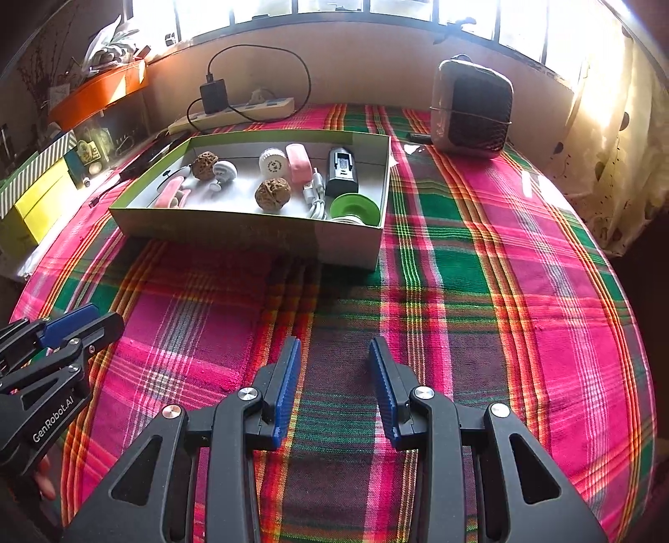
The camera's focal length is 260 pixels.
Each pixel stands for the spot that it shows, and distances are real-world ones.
> how far apart the spot at pixel column 387, row 493 and the spot at pixel column 475, row 269
A rough figure will do.
Roughly 6 inches.
> Quick one: the spot at pixel column 286, row 330 nearer the lens than the spot at pixel column 387, row 493?
No.
> Quick one: depth of the spot at pixel column 475, row 269? A rough figure will do.
Roughly 6 inches.
> How far do you reckon the spot at pixel column 230, row 305 is from the spot at pixel column 291, row 92? A rough figure will do.
Roughly 20 inches.
